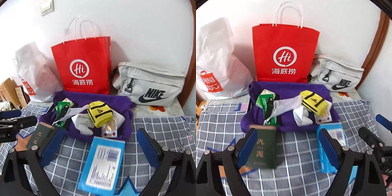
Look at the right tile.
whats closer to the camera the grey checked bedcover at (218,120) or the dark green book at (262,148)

Pretty sure it's the dark green book.

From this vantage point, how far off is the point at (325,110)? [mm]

About 332 mm.

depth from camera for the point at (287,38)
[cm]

Maybe 26.2 cm.

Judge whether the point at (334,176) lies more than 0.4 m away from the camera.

no

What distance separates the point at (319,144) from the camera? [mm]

It's about 273 mm away.

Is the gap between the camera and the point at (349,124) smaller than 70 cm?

yes

